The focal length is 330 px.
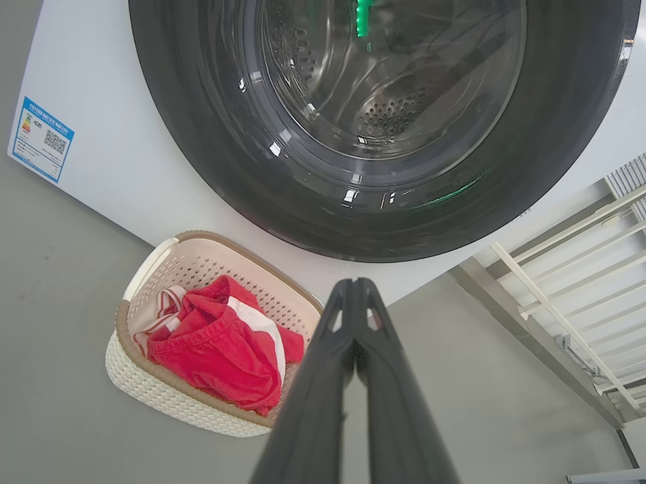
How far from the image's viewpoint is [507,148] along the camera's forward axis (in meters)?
0.382

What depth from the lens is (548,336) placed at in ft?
6.486

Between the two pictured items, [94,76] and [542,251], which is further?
[542,251]

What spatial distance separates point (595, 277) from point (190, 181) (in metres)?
2.046

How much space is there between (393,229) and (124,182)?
411 millimetres

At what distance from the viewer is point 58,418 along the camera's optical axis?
39.8cm

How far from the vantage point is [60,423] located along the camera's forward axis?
396 mm

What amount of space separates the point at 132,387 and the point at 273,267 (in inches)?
10.38

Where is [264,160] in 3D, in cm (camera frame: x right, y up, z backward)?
(-7.4, 10.3, -43.8)

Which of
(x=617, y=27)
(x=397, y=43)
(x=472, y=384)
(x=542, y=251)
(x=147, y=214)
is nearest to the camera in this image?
(x=617, y=27)

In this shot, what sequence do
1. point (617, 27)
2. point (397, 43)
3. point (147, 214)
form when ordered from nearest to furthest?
point (617, 27) → point (397, 43) → point (147, 214)

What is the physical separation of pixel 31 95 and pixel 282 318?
1.603ft

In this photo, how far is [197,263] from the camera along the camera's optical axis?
55.8 centimetres

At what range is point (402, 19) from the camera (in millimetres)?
379

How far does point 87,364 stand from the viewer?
1.483ft

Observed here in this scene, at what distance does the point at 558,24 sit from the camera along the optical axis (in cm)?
30.4

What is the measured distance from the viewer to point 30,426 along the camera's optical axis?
0.378m

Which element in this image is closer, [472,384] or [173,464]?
[173,464]

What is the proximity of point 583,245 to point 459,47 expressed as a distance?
1788 mm

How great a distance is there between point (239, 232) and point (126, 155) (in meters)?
0.188

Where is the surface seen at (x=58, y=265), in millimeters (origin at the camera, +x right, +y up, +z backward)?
(-389, -35, -506)

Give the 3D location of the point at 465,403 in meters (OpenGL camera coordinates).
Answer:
(0.479, -0.548, -1.027)

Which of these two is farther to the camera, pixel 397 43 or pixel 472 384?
pixel 472 384
